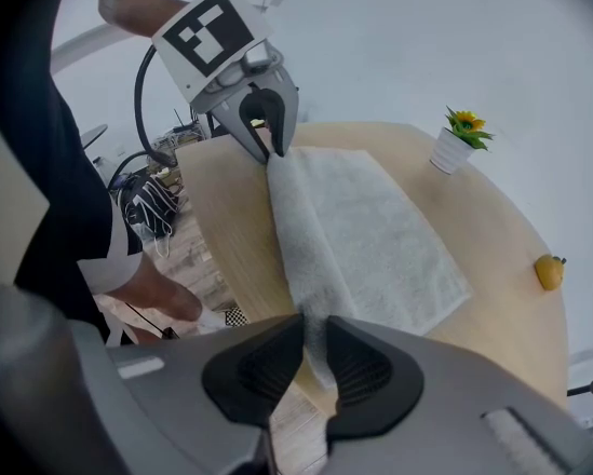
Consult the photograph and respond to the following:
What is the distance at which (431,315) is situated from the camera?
0.112m

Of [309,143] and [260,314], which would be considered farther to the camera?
[309,143]

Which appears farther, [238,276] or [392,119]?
[392,119]

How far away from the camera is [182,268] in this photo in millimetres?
917

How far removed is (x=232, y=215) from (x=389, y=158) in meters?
0.329

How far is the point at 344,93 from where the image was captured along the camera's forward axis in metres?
0.881

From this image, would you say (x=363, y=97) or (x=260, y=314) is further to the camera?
(x=363, y=97)

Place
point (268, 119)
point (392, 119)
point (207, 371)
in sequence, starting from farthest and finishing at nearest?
1. point (392, 119)
2. point (268, 119)
3. point (207, 371)

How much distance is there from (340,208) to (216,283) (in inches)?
36.58

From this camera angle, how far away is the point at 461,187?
0.288m

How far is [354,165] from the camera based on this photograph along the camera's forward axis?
0.815 ft

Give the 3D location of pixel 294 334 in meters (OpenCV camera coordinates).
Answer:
(-0.002, 0.059, 0.092)

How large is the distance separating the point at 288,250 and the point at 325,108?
142.3 centimetres

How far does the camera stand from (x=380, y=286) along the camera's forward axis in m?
0.128

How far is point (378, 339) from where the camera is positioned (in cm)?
6.6

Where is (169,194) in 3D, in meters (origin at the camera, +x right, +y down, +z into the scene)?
(-0.973, -0.317, 1.075)

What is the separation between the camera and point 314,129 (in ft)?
1.107

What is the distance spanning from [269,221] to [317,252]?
0.060 m

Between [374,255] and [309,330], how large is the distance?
9.2cm

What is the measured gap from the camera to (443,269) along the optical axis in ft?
0.471

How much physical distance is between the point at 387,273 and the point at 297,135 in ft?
1.007

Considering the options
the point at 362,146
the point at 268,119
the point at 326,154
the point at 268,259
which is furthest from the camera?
the point at 362,146

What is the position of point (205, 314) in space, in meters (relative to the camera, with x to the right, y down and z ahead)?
(-0.447, 0.371, 0.712)
